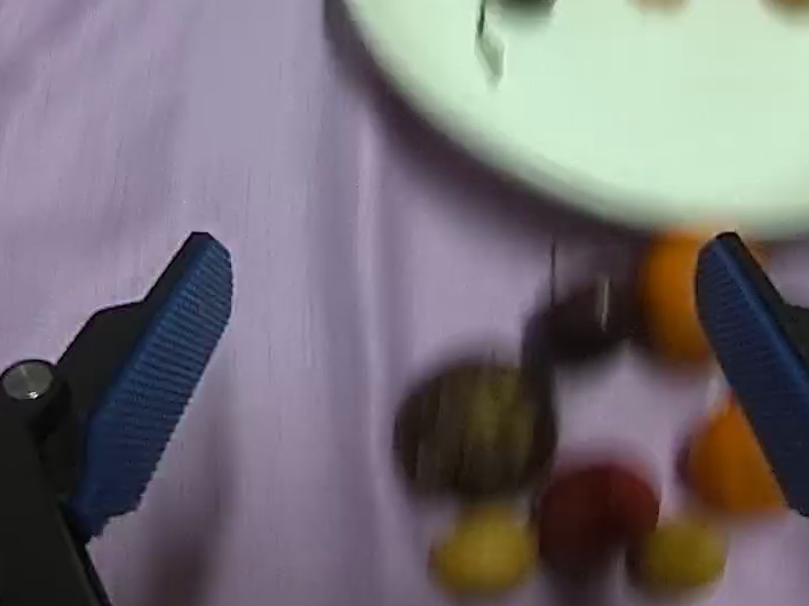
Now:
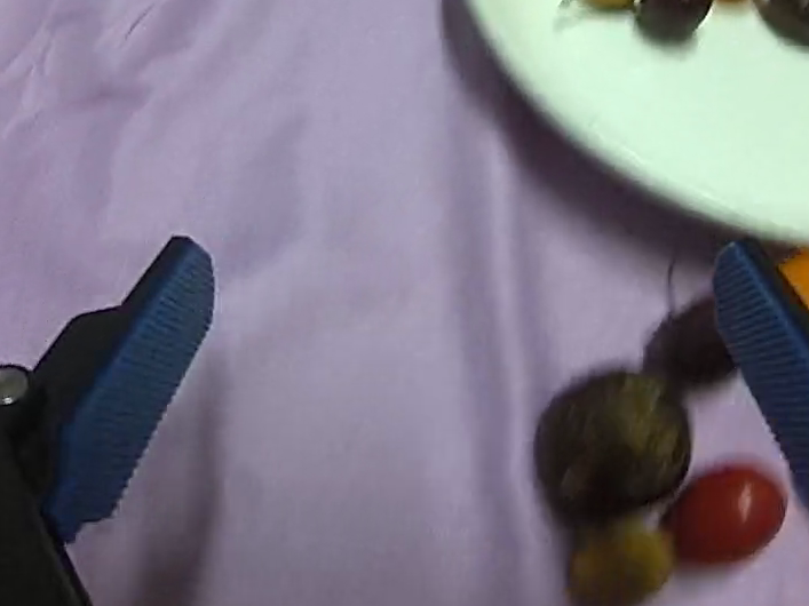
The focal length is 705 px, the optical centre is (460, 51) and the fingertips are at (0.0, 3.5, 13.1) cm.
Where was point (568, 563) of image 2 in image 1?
[426, 549]
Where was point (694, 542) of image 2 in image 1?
[556, 535]
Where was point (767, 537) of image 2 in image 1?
[635, 533]
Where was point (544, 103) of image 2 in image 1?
[414, 86]
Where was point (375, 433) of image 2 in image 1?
[235, 413]
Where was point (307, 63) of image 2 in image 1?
[189, 47]
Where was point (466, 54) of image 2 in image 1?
[341, 37]
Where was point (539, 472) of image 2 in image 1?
[397, 456]
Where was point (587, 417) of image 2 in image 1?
[440, 402]
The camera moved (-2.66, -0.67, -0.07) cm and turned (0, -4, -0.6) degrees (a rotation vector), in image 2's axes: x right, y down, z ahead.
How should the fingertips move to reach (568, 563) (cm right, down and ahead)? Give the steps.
Match in image 1: (426, 549)
Lens distortion: too large to triangulate
Depth: about 14.5 cm
Right of the camera: about 2.8 cm
Down from the camera: about 13.2 cm
Offset = (right, down, depth) - fingertips = (2.8, 13.2, 14.5) - (0.0, 3.5, 13.1) = (2.8, 9.7, 1.4) cm
If I closed now, would that point be between the fingertips? no
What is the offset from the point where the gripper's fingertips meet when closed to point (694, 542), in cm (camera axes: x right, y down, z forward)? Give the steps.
Match in image 1: (556, 535)
Lens distortion: too large to triangulate
Depth: about 13.8 cm
Right of the camera: about 5.9 cm
Down from the camera: about 12.4 cm
Offset = (right, down, depth) - fingertips = (5.9, 12.4, 13.8) - (0.0, 3.5, 13.1) = (5.9, 8.9, 0.7) cm
If I closed now, would that point be between the fingertips? no
